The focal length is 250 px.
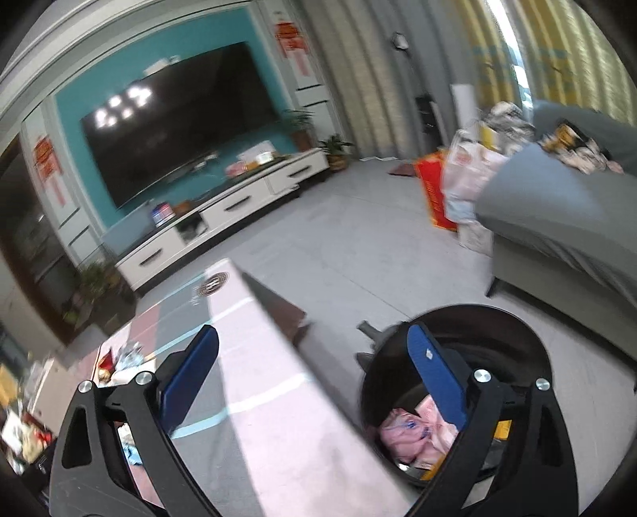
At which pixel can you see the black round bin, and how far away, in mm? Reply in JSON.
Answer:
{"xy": [513, 330], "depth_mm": 216}

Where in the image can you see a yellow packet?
(501,429)

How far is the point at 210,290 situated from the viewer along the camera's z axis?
517 mm

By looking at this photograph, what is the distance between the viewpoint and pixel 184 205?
1716mm

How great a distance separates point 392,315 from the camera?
80.4 cm

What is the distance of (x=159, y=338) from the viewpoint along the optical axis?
43.1 centimetres

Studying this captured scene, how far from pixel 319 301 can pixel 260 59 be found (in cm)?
230.1

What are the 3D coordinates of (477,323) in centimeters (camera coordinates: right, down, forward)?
(20.9, 8.4, 25.9)

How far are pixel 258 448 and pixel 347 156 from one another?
2.75 metres

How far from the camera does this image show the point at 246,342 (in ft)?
1.16

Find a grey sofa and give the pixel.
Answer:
[557, 222]

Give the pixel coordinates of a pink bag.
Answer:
(410, 437)

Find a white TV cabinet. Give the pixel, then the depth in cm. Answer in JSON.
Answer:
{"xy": [223, 214], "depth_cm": 184.7}

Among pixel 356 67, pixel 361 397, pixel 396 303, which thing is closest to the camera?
pixel 361 397

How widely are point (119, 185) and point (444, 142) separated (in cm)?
257.1

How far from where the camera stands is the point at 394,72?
5.077 ft

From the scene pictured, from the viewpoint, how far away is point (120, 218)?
161.0 centimetres

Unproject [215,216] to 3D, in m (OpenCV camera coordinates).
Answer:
(-0.796, -0.335, 1.817)

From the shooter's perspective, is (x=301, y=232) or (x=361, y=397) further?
(x=301, y=232)

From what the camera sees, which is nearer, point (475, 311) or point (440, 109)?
point (475, 311)

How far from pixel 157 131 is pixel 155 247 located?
978 mm

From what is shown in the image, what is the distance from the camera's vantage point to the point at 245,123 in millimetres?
1901
